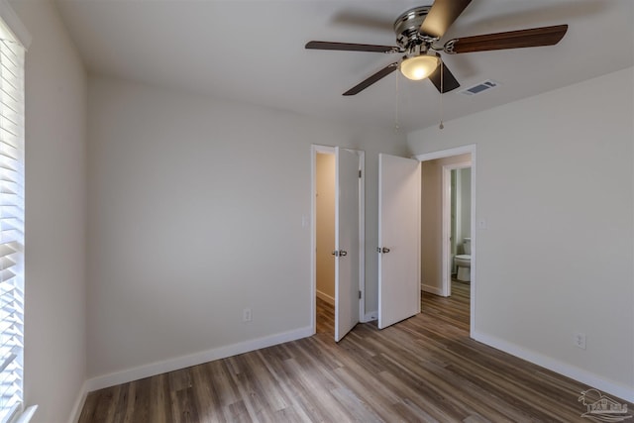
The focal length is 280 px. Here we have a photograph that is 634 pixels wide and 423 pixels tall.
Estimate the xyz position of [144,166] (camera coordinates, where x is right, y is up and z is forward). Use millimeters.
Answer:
(-1435, 370, 2303)

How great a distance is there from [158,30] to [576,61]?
277 cm

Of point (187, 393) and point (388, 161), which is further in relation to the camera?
point (388, 161)

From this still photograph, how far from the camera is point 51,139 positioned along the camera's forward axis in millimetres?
1420

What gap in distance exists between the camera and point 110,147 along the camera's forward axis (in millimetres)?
2191

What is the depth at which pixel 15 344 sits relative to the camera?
110 cm

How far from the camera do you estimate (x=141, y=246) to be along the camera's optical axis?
2.29m

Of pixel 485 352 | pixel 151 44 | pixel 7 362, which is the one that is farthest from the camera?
pixel 485 352

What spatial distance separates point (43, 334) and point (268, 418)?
1388mm

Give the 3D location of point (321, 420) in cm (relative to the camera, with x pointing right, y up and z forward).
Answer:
(3, -140, 185)

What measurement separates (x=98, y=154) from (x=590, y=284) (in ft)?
13.3

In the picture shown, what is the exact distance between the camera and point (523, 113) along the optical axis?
264 cm

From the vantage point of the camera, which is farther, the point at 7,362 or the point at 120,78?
the point at 120,78

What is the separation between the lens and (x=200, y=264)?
8.25 ft

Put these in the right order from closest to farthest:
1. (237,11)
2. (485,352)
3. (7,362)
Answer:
(7,362), (237,11), (485,352)

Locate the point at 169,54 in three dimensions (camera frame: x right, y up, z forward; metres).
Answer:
(-0.99, 1.06, 1.88)

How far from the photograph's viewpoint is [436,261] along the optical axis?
449cm

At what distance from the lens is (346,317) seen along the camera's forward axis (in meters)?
3.11

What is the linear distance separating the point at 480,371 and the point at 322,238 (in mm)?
2534

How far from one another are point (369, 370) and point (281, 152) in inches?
88.0

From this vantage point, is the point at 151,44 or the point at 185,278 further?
the point at 185,278

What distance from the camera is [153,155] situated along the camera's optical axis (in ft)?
7.66

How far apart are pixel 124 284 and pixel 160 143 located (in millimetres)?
1200
